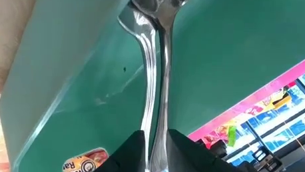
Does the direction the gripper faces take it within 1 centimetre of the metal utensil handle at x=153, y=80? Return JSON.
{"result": false}

